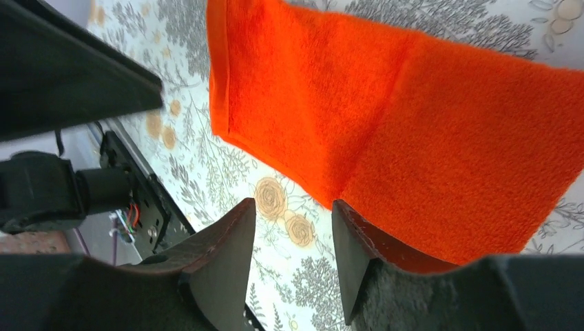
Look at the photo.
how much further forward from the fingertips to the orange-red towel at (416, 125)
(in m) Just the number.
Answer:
0.047
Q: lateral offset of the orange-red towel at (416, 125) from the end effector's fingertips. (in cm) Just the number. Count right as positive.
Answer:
7.1
